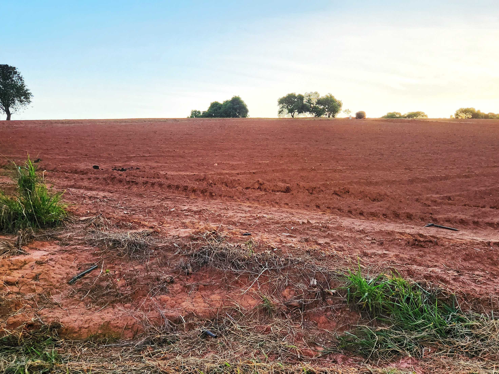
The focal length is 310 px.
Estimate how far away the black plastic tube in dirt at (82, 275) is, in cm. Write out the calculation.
Opposite edges: (68, 283), (96, 264)
Physical span ≈ 35.8 cm
Span in the image = √((96 - 68)² + (283 - 264)²) = 34 px
Distance from the camera = focal length × physical span / span in the image = 310 × 35.8 / 34 = 326.4 cm
